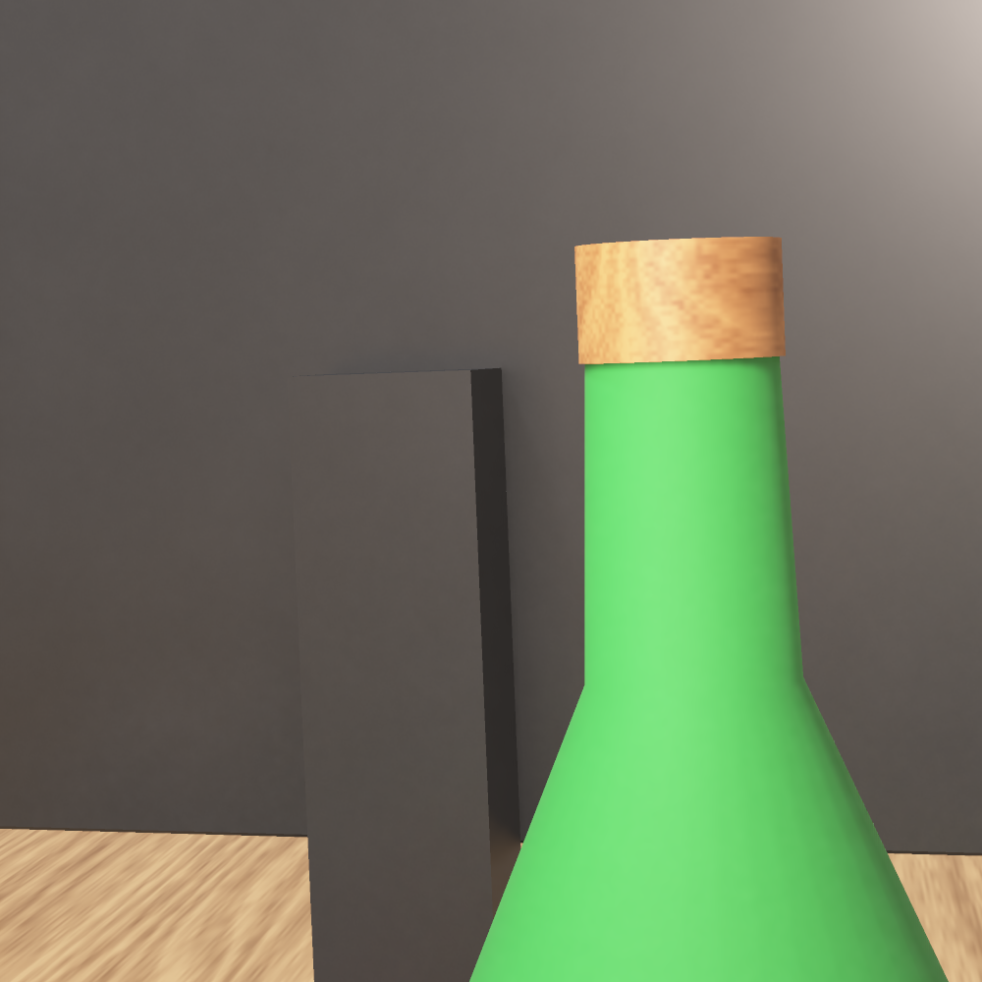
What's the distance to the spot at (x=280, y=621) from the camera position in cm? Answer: Approx. 79.2 cm.
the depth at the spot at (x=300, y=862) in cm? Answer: Approx. 151.1 cm.
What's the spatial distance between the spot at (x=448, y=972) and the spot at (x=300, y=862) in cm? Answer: Approx. 76.9 cm.
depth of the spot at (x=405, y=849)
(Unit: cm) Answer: Approx. 75.4 cm.
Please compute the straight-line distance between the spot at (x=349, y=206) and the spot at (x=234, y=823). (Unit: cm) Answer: Approx. 18.6 cm.
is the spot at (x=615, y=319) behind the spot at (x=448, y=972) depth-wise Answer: No.
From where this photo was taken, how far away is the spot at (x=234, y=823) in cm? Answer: Approx. 80.1 cm.
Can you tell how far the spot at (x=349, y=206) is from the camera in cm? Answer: Approx. 77.5 cm.
